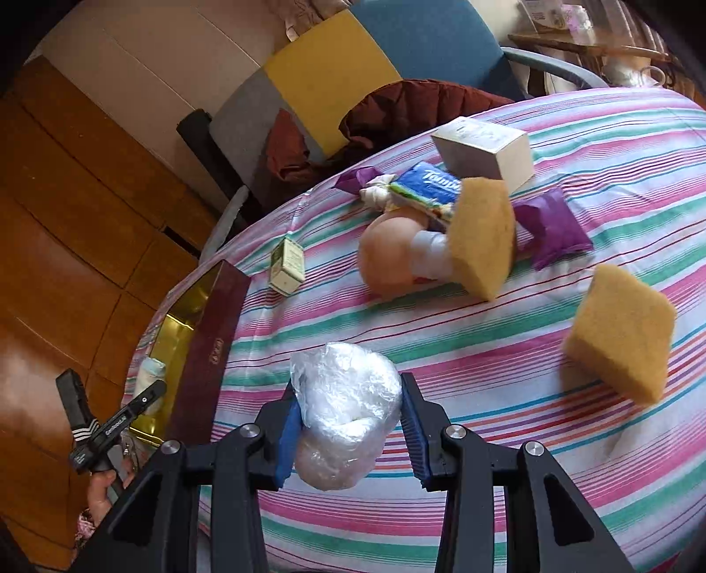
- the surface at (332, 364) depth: 11.1 centimetres
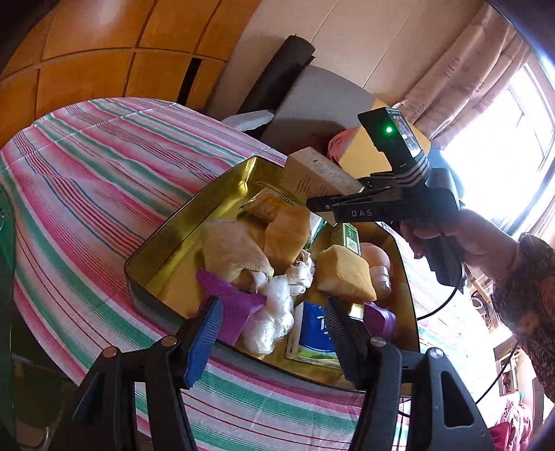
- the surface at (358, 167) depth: 92.7 centimetres
